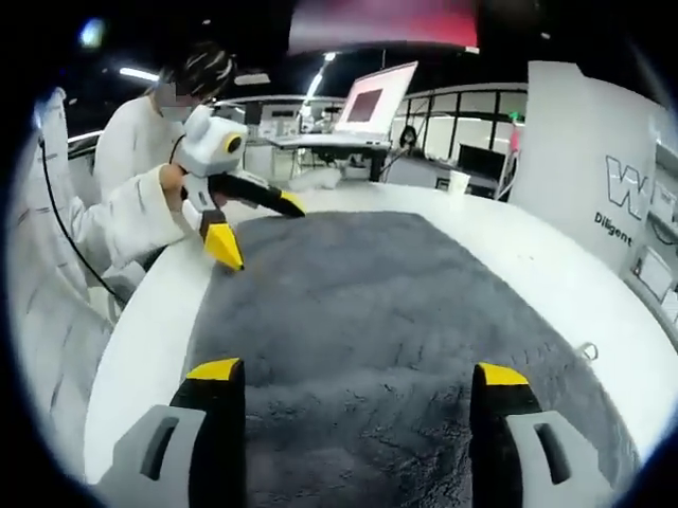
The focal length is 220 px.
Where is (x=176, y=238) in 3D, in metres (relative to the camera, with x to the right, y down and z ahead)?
(-0.245, -0.035, 0.243)

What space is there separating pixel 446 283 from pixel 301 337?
0.16 m

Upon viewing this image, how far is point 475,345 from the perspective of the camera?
0.15 meters

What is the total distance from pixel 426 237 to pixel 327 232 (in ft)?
0.47

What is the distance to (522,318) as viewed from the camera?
0.18 m

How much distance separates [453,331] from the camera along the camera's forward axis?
0.537 feet

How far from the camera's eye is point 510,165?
1.91 m

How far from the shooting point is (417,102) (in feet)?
14.41

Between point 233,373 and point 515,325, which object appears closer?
point 233,373

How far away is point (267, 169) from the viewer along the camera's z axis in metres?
3.74

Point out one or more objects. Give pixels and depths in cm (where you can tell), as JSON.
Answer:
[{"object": "monitor", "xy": [376, 101], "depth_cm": 49.9}, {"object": "small metal ring", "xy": [585, 349]}]

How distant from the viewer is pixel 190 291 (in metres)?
0.17

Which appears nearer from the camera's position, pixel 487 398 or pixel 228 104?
pixel 487 398

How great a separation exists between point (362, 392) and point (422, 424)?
0.04 m

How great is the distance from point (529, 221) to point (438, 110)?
187.12 inches

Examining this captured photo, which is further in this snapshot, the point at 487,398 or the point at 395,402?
the point at 395,402

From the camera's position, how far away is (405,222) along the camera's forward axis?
35.6 centimetres

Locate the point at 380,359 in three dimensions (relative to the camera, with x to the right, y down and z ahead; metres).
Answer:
(0.020, 0.064, 0.139)
